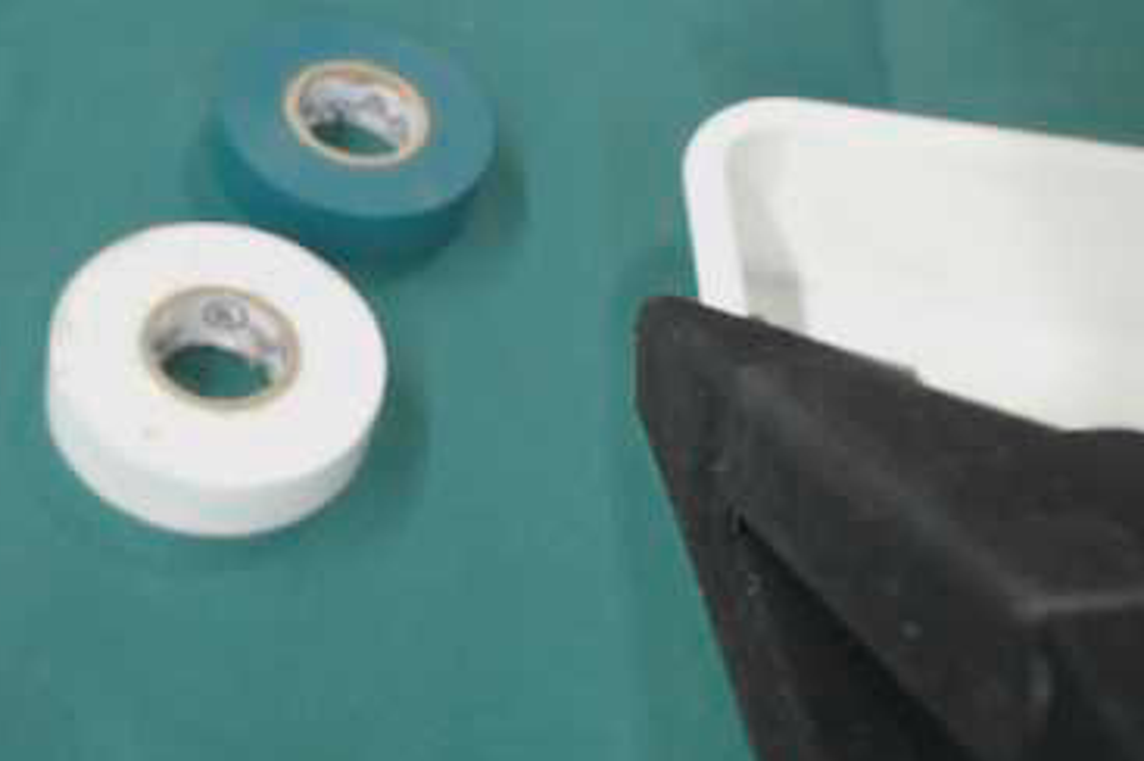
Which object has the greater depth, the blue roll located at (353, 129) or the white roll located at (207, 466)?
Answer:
the blue roll
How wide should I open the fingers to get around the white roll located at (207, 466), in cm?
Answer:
7.3 cm
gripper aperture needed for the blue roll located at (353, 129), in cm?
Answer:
6.8 cm
